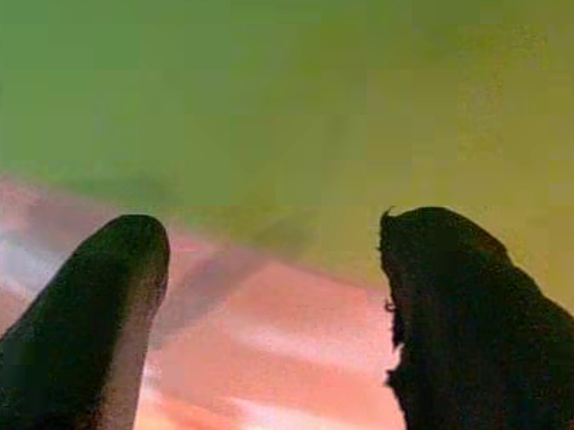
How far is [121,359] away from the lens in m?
0.07

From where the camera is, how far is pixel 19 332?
68 millimetres

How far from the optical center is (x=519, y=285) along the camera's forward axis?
0.253ft

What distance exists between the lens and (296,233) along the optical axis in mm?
134

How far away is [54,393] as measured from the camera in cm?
6.1

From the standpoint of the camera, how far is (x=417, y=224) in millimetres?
89

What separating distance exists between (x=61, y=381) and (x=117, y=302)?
1.3 cm

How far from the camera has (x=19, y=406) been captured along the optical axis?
5.9 centimetres

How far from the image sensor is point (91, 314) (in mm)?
70

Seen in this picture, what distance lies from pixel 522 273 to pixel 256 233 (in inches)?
2.85

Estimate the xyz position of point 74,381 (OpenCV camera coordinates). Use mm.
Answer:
(-23, 18, 62)

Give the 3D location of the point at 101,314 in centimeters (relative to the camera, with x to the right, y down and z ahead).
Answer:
(-2.3, 1.2, 7.0)

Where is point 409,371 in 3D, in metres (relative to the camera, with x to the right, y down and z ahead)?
(0.018, 0.023, 0.088)

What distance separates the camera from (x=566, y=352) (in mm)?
69
